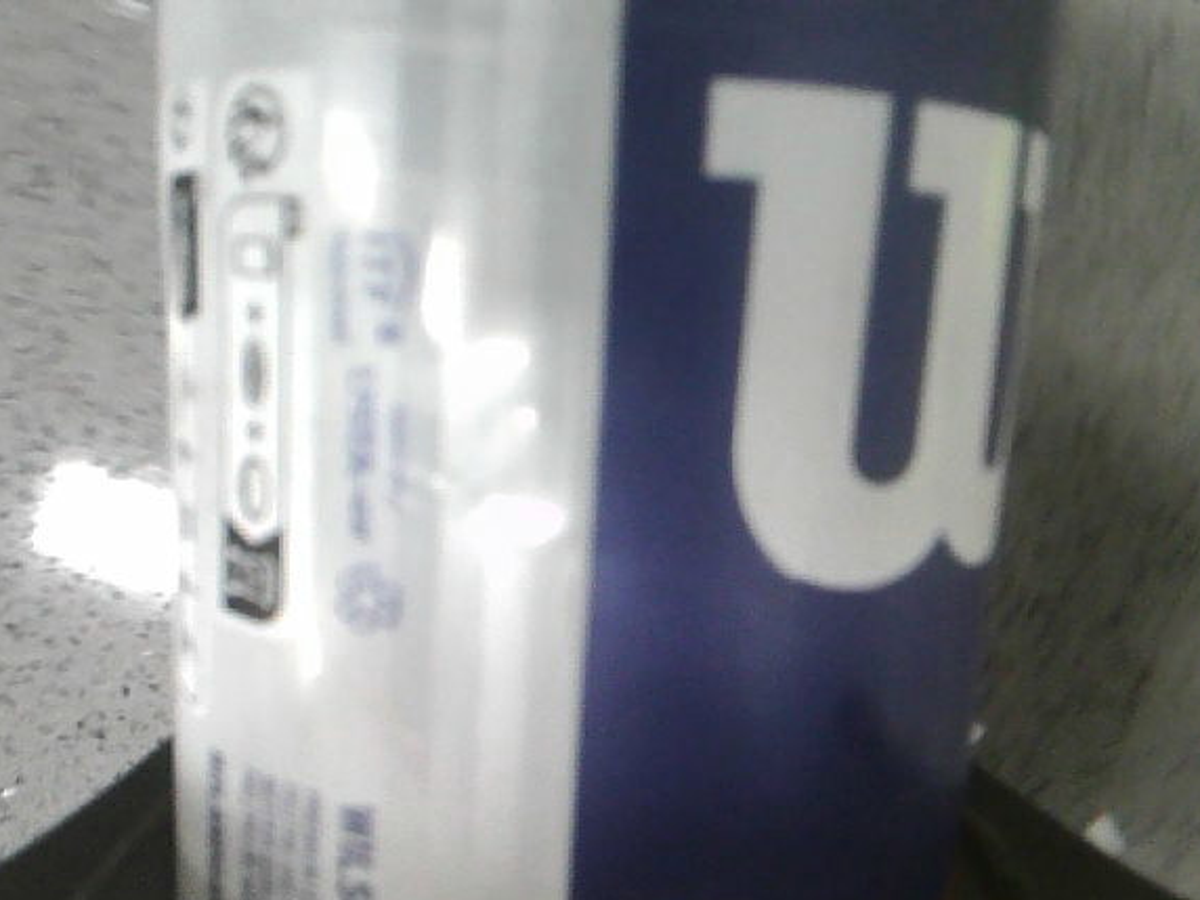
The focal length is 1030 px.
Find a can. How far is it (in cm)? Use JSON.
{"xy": [594, 527], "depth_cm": 6.4}
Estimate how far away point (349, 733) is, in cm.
6.9
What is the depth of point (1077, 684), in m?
0.190
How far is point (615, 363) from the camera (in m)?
0.062
